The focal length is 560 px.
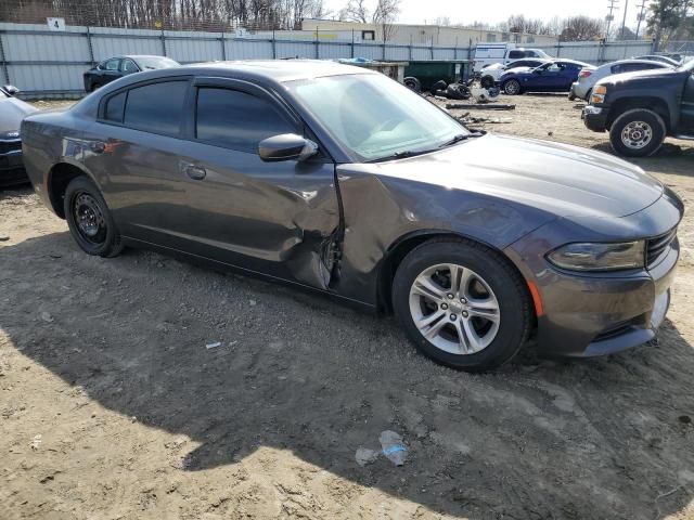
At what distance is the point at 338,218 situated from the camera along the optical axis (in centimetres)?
325

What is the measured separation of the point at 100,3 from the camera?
29172mm

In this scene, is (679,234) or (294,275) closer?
(294,275)

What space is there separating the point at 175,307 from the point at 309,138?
162 centimetres

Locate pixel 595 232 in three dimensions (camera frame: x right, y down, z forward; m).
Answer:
(1.18, -0.13, 2.67)

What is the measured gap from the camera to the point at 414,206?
2990mm

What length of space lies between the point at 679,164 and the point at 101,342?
9.21 m

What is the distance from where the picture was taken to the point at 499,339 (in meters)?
2.91

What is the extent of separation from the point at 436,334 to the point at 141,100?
2791 millimetres

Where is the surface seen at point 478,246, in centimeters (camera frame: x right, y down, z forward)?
(67, -7, 289)

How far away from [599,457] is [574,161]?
1770 mm

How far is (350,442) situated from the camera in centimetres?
264

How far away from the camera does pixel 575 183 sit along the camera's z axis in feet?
9.99

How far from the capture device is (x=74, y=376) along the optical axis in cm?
322

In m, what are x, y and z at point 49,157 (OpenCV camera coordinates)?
(-2.52, -0.87, 4.77)

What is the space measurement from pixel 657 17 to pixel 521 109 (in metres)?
55.5

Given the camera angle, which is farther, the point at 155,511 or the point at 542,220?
the point at 542,220

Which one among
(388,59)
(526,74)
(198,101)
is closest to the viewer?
(198,101)

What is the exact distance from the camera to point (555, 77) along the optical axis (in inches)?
961

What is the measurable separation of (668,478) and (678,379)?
858 mm

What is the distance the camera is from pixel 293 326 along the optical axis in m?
3.72

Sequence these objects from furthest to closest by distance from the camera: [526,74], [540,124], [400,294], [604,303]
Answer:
[526,74] → [540,124] → [400,294] → [604,303]
